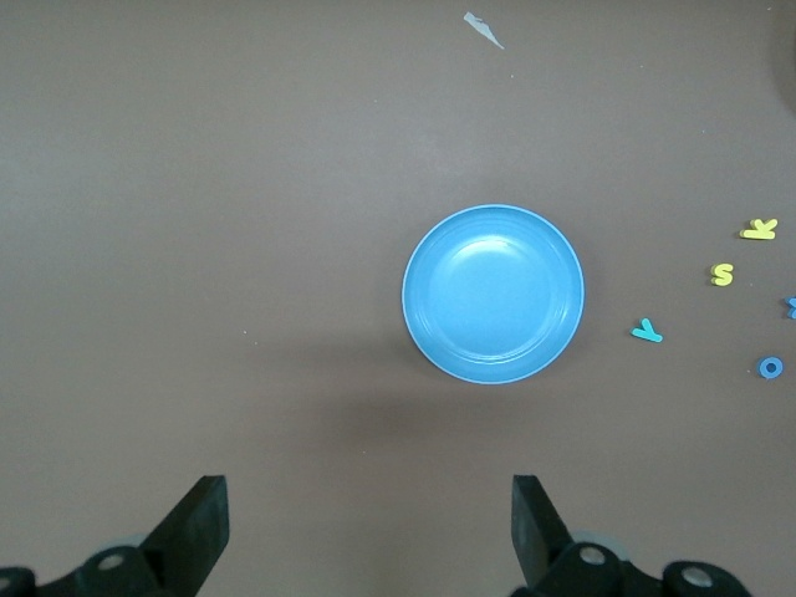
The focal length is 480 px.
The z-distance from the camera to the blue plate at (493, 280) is 0.541m.
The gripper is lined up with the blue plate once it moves 0.112m to the right and 0.055m up.
